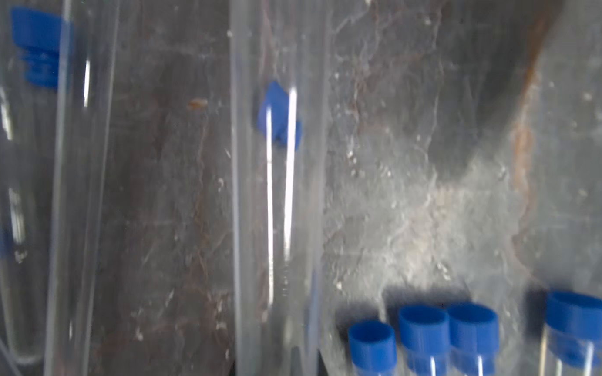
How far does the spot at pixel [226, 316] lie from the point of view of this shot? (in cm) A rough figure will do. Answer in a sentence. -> Measured from the camera, the spot at pixel [226, 316] is 10 cm away.
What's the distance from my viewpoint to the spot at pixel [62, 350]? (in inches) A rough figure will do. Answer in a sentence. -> The spot at pixel [62, 350] lies at roughly 4 in from the camera.
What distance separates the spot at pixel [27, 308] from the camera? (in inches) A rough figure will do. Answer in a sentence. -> The spot at pixel [27, 308] is at a depth of 4 in.
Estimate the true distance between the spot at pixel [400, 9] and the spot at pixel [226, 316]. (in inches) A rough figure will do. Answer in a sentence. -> The estimated distance from the spot at pixel [226, 316] to the spot at pixel [400, 9] is 5 in.
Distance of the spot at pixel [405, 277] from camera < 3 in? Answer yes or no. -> No.
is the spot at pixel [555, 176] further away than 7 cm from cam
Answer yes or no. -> Yes.
